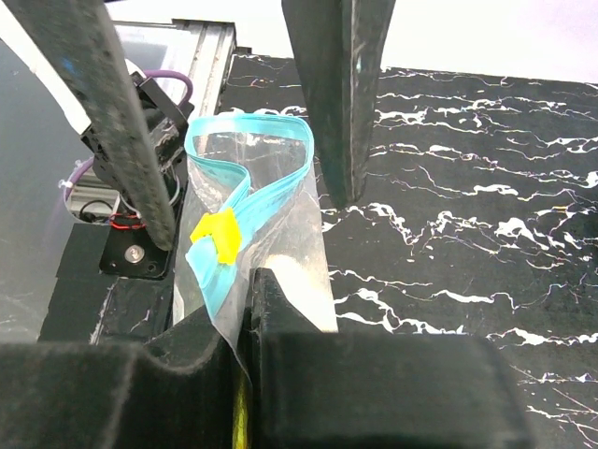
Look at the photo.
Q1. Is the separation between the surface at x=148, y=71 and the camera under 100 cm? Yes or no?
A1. Yes.

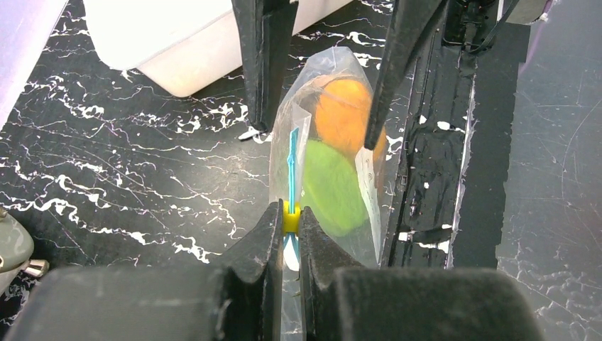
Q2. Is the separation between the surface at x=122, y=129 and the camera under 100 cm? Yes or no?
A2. Yes.

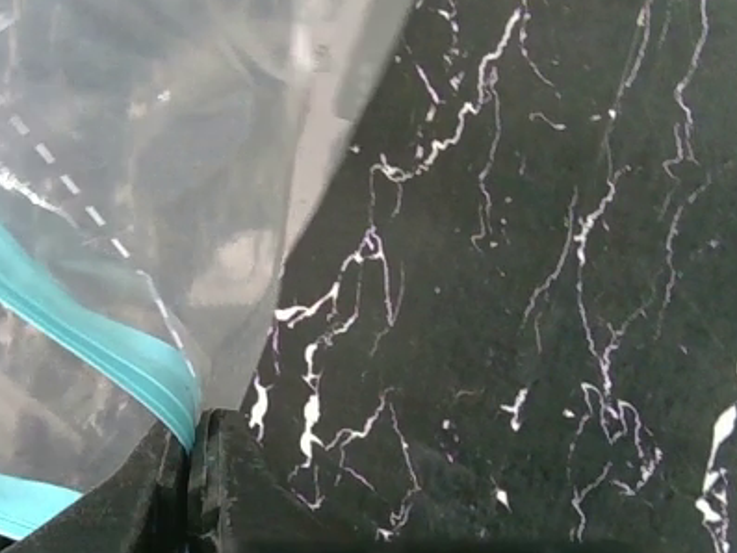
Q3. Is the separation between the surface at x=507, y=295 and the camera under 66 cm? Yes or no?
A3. Yes.

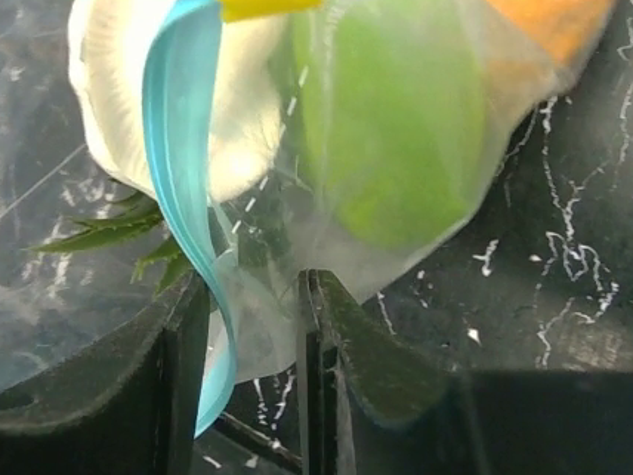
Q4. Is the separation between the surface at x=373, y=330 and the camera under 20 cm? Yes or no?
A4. Yes.

